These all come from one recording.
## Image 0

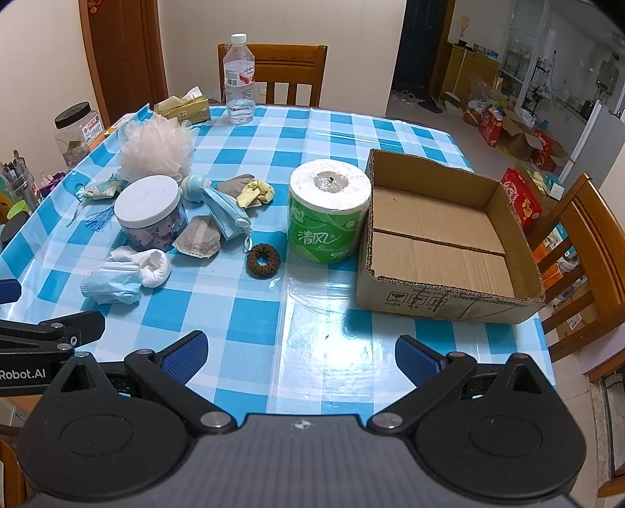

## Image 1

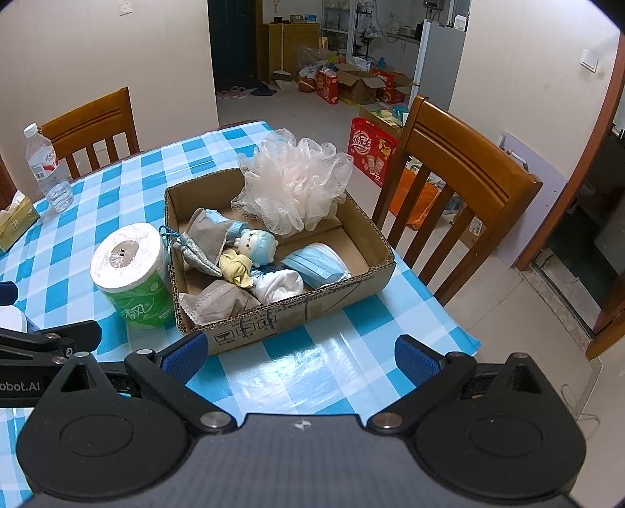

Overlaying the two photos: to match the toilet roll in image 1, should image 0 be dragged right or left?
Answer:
Left
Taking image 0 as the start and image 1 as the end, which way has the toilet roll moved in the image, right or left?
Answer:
Left
